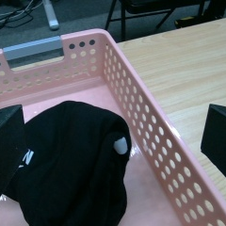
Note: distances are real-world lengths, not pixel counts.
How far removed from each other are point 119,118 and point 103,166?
0.137ft

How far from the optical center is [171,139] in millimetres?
197

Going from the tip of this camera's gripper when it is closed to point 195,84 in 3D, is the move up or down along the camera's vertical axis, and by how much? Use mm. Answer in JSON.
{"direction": "up", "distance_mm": 55}

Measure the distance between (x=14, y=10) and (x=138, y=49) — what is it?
1.753m

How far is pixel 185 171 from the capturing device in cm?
18.9

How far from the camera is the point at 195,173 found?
0.574 feet

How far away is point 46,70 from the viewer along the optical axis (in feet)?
0.984

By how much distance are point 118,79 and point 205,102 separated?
145 mm

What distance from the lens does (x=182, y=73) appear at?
0.362 meters

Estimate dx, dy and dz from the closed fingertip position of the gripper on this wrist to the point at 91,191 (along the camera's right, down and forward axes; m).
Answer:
(-0.019, 0.057, 0.053)

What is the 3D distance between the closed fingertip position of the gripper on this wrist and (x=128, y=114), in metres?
0.169

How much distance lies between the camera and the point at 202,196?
173 millimetres

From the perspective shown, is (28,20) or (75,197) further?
(28,20)

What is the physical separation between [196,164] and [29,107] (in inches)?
9.44

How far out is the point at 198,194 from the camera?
0.178m

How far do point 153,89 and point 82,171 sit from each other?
214 millimetres

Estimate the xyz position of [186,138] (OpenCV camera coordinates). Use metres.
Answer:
(0.099, 0.035, 0.284)

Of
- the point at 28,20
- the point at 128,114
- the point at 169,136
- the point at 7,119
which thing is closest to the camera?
the point at 7,119

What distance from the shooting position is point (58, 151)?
217mm

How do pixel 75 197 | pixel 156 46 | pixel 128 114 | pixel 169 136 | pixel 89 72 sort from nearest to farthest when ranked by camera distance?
1. pixel 75 197
2. pixel 169 136
3. pixel 128 114
4. pixel 89 72
5. pixel 156 46

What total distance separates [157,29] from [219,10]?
38.7 centimetres

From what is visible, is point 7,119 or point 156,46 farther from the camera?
point 156,46

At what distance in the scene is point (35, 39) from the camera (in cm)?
145.4

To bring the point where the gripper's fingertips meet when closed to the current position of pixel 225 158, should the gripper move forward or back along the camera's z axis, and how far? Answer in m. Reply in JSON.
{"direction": "back", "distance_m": 0.027}

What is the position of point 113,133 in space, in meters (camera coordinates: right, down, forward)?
(0.000, 0.017, 0.173)

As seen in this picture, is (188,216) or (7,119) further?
(188,216)

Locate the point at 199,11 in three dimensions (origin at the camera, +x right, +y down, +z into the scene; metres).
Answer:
(0.445, -0.526, 1.090)
